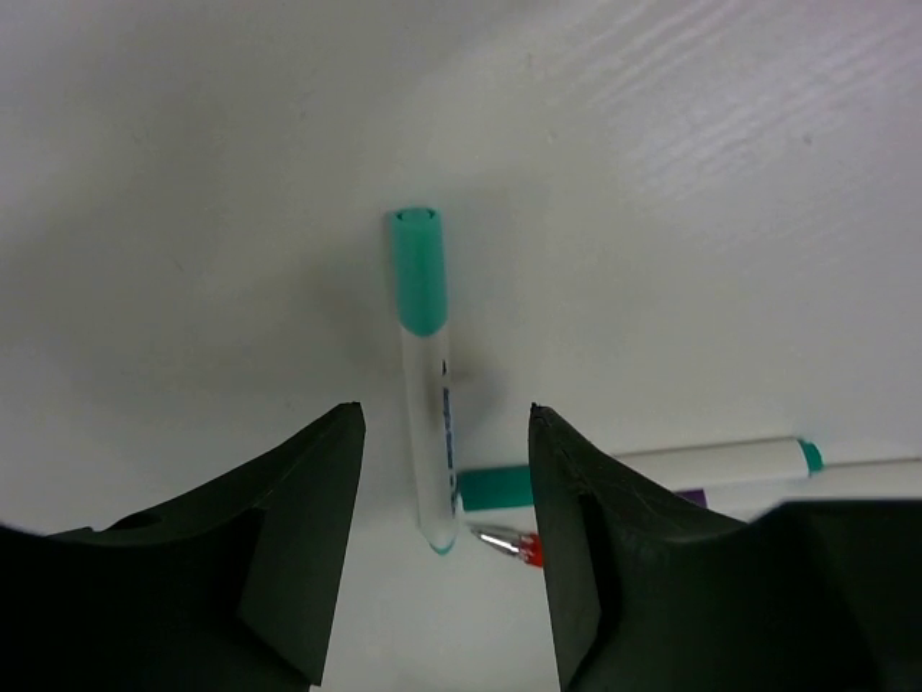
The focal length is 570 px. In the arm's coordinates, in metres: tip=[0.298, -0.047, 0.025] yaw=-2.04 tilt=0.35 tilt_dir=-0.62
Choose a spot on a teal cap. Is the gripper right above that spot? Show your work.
Teal cap: at (419, 274)
Where the gripper would land: (439, 381)
Offset right in the image ≈ -0.004 m
Offset up in the image ≈ 0.035 m
Image right, in the arm's axes = (cos(yaw), sin(yaw)) = (cos(-2.04), sin(-2.04)) = (-0.452, -0.892)
Image up, in the arm's axes = (-sin(yaw), cos(yaw)) = (0.892, -0.452)
Move = offset right × image right + offset up × image up = -0.004 × (-0.452, -0.892) + 0.035 × (0.892, -0.452) = (0.033, -0.012) m
New position = tip + move = (0.298, -0.047) + (0.033, -0.012) = (0.331, -0.059) m
Distance to move = √(0.033² + (-0.012)²) = 0.035 m
Lined up (within 0.02 m)? 0.035 ≥ 0.02, so no
